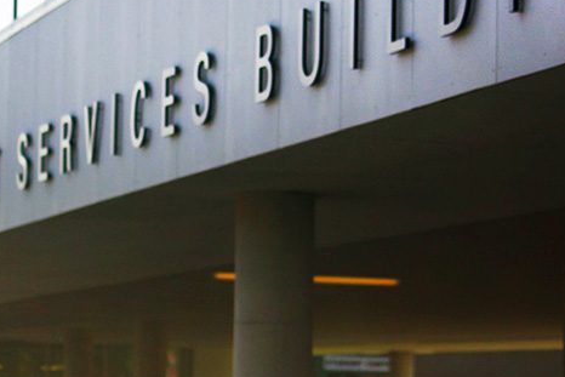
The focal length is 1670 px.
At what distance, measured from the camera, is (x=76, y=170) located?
15.7 metres

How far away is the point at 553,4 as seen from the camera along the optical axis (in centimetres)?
905

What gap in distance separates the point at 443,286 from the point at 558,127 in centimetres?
1470

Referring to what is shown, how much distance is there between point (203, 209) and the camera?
15867 millimetres

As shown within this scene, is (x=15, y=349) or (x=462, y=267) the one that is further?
(x=15, y=349)

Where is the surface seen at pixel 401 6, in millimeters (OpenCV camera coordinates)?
(740, -1132, 10533)

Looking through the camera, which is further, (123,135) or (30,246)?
(30,246)

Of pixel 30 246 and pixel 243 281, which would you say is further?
pixel 30 246

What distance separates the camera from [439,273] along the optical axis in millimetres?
23417

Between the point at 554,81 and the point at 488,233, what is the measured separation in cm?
922

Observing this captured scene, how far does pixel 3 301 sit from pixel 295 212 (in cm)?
1700

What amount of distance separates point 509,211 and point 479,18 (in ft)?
21.0

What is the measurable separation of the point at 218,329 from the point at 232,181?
88.6ft

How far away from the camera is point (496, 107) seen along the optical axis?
1032 centimetres

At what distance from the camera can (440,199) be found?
15.0m

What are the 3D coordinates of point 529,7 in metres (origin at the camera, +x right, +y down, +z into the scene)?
(1.34, -0.98, 9.25)

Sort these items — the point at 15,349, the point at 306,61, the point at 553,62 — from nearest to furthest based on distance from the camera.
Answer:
1. the point at 553,62
2. the point at 306,61
3. the point at 15,349

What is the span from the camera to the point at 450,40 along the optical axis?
9968 millimetres

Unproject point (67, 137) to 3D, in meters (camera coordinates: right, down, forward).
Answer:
(-2.06, -0.49, 15.90)

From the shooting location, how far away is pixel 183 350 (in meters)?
53.1

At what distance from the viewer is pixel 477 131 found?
36.8ft

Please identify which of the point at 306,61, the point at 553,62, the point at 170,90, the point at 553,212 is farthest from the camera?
the point at 553,212

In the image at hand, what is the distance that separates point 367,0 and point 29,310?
79.1 ft
